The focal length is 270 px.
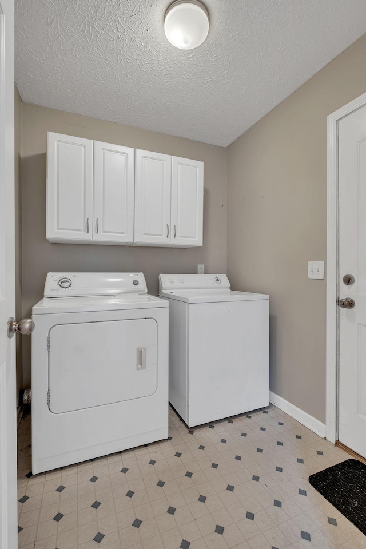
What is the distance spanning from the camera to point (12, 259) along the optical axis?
856 mm

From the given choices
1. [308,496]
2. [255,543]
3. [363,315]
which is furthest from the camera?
[363,315]

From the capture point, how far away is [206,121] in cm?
240

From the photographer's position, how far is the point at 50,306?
1517 millimetres

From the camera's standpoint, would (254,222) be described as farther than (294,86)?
Yes

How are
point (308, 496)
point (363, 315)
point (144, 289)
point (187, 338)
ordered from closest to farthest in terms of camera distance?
point (308, 496) → point (363, 315) → point (187, 338) → point (144, 289)

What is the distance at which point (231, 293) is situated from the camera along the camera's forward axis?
238 cm

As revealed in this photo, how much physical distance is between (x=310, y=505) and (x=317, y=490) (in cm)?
11

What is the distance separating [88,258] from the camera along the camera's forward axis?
234cm

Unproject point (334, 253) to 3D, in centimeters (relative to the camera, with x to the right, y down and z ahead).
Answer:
(94, -13, 169)

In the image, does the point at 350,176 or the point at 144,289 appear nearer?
the point at 350,176

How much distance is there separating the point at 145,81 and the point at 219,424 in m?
2.47

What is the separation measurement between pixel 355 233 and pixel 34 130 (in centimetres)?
244

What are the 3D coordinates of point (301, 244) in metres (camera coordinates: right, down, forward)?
(0.84, -0.21, 1.95)

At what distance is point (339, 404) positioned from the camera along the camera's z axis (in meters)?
1.68

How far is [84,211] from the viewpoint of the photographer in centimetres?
204

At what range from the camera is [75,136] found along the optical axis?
7.45 ft

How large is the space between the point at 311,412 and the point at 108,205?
6.83 feet

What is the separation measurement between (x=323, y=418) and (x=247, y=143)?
2318 mm

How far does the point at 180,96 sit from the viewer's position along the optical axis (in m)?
2.06

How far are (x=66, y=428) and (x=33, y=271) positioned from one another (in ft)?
4.06

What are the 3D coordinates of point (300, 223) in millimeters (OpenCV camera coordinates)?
(844, -367, 1955)

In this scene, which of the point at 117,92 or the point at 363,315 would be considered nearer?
the point at 363,315
